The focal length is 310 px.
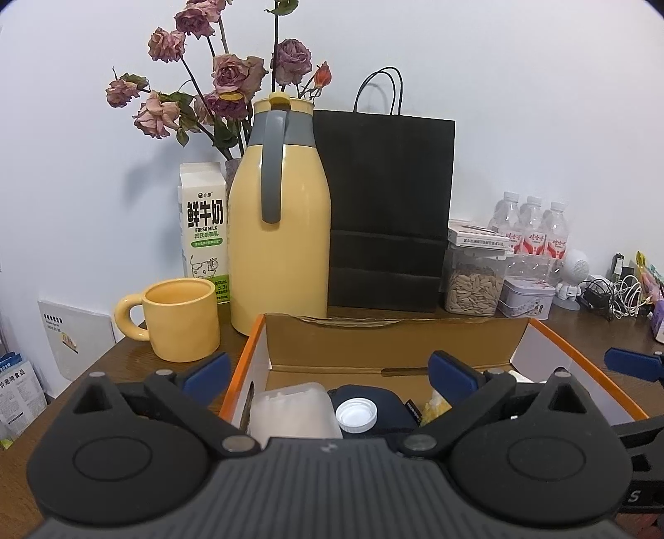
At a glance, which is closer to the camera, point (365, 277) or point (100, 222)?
point (365, 277)

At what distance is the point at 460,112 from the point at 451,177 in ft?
0.640

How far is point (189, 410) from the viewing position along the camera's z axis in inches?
2.77

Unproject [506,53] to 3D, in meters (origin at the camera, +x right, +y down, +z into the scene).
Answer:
(0.379, -0.481, 0.453)

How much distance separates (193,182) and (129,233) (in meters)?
0.358

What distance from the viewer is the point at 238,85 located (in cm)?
35.0

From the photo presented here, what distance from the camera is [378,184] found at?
0.473 m

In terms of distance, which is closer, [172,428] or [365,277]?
[172,428]

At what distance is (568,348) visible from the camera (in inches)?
9.96

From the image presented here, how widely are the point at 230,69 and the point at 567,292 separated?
2.547ft

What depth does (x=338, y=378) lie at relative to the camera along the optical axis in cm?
32.6

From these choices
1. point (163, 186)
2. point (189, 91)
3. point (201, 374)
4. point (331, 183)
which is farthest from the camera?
point (163, 186)

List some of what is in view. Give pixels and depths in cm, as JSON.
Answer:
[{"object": "black paper bag", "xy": [390, 207], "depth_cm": 48.0}, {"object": "yellow mug", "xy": [183, 317], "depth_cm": 31.5}, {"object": "small tin", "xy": [525, 297], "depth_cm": 47.8}, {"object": "milk carton", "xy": [203, 232], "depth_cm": 45.1}, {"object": "white bottle cap", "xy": [356, 415], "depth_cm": 20.9}, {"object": "brown table", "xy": [125, 357], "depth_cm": 32.0}]

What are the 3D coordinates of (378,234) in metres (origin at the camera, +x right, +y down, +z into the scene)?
(0.079, -0.069, 0.493)

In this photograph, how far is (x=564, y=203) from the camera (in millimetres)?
545

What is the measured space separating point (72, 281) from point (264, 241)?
0.785 meters

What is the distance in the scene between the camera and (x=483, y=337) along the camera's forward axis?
332 mm

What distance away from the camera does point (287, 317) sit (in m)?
0.313
